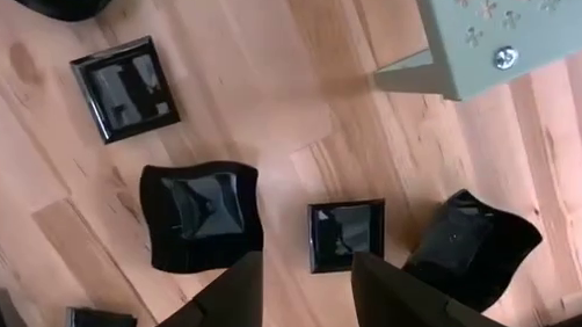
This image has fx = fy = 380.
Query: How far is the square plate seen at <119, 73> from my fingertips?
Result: 23.3 cm
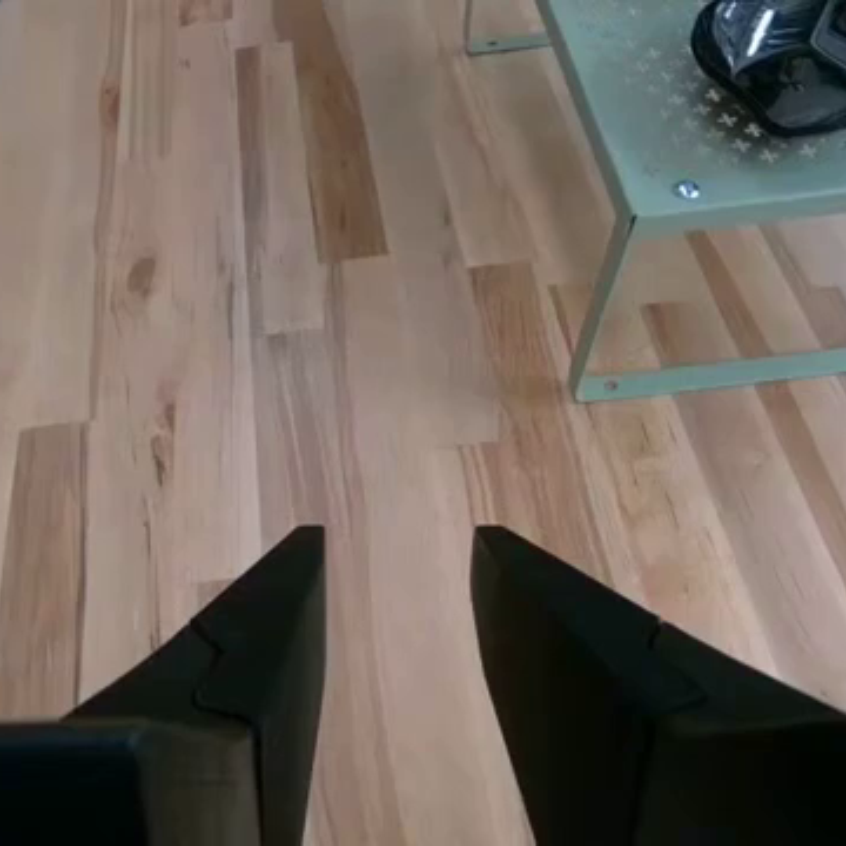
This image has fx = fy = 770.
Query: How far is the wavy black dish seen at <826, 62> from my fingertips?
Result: 29.5 cm
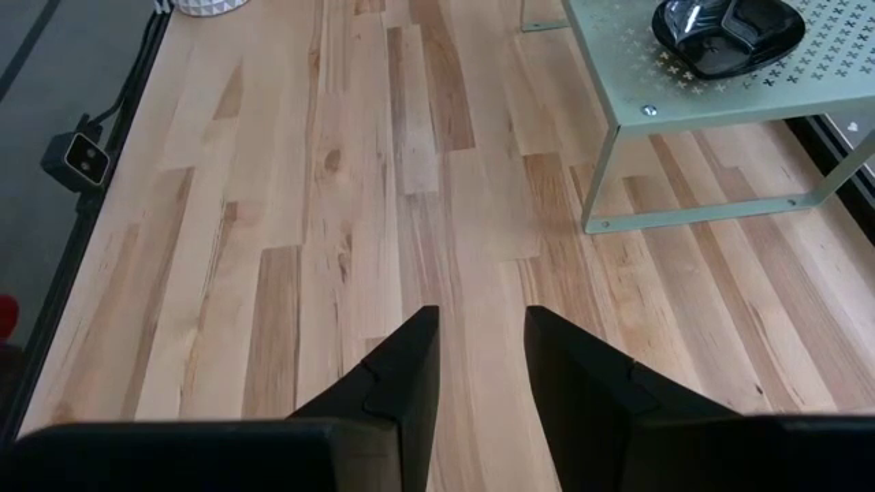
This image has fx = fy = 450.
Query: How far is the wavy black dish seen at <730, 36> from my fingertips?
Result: 29.5 cm
